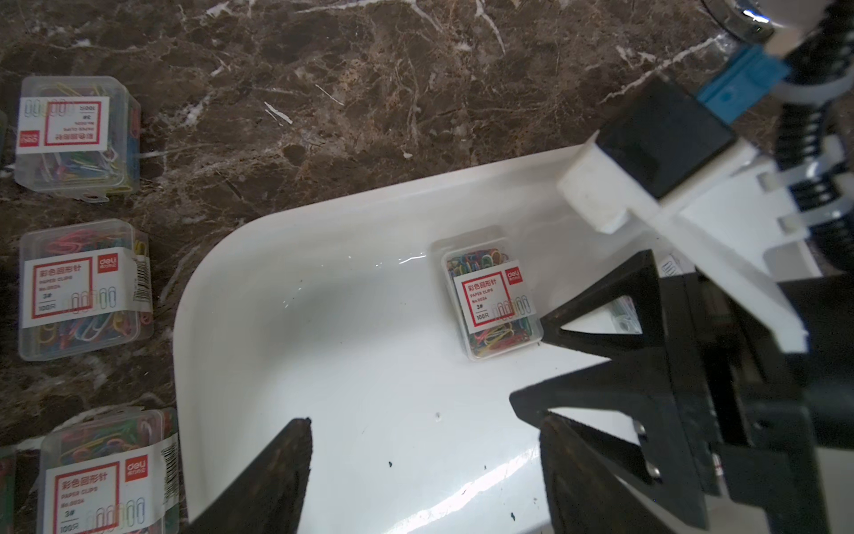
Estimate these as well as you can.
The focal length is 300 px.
The label at pixel 72,127 is located 27 centimetres from the end effector's fingertips.
The TCP must translate sideways to align with the large shallow white plastic tray at pixel 316,323, by 7 centimetres to the left.
The large shallow white plastic tray at pixel 316,323 appears at a camera distance of 20 centimetres.
